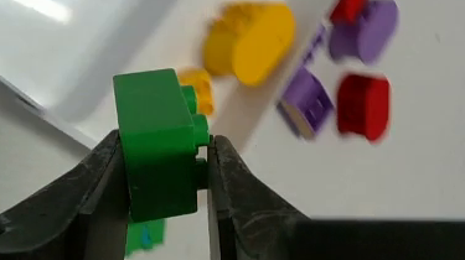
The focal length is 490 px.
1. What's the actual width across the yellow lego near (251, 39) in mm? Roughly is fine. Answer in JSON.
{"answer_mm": 56}
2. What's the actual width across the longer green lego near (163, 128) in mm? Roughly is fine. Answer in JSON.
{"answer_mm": 23}
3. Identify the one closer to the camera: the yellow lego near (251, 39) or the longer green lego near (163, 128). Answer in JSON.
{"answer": "longer green lego"}
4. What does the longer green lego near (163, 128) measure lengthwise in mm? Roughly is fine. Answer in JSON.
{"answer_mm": 44}
